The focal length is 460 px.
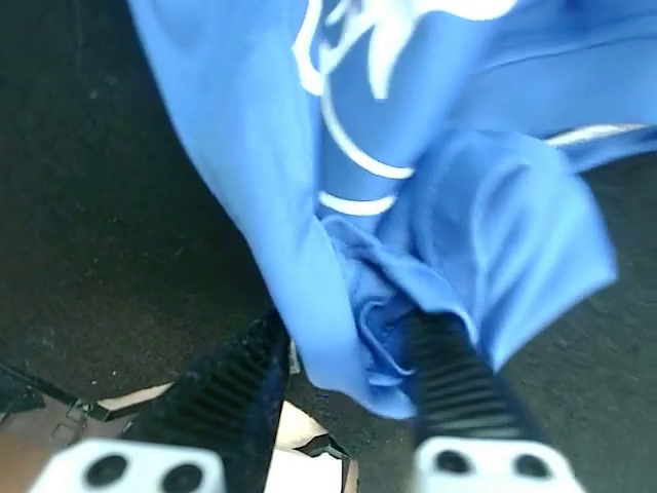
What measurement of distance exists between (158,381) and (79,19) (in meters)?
0.143

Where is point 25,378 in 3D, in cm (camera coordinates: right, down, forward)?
(-13.4, 6.1, 20.8)

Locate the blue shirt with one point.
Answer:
[410,103]

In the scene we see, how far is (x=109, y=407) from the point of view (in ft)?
0.694

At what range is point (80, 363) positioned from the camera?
0.202 meters

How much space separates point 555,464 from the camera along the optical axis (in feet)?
0.249

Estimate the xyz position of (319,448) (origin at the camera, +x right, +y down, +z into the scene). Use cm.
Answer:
(-0.2, 9.8, 22.0)

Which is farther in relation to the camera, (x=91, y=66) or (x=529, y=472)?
(x=91, y=66)

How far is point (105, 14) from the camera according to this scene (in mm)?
145

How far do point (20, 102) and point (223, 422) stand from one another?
13.5 cm

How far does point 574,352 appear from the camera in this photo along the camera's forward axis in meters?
0.192

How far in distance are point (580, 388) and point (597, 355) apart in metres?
0.017

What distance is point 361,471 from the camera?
0.226 metres

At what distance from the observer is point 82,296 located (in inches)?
7.38

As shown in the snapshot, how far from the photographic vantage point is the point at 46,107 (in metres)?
0.158

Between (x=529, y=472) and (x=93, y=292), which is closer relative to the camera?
(x=529, y=472)

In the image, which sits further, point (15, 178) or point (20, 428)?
point (20, 428)

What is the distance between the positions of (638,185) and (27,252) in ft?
0.740
